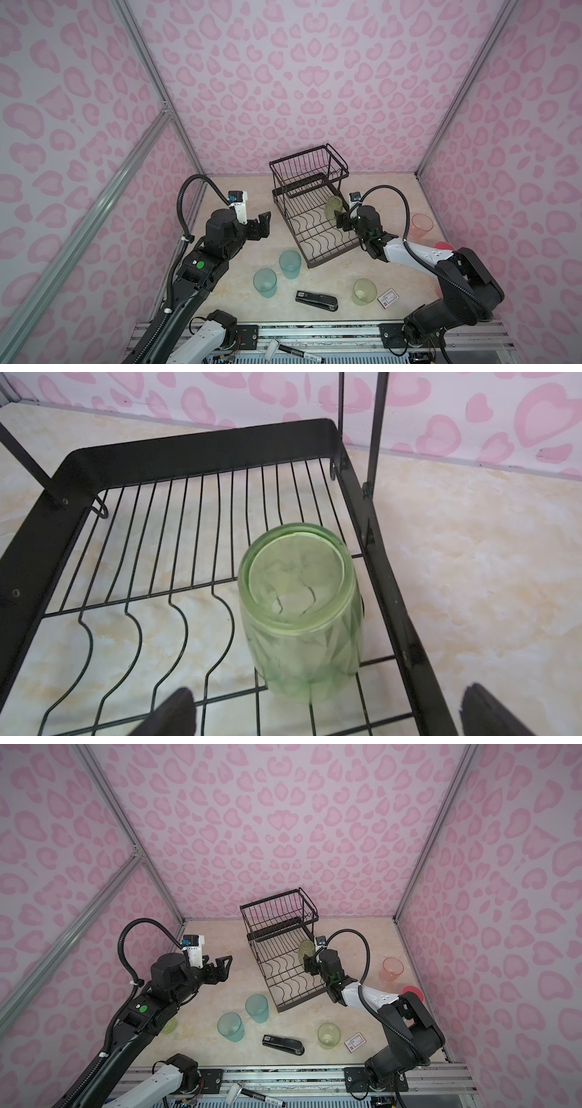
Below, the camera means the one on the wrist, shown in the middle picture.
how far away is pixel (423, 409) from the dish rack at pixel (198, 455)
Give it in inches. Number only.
11.4

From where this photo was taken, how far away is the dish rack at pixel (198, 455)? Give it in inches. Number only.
13.4

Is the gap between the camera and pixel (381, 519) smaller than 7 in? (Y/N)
N.

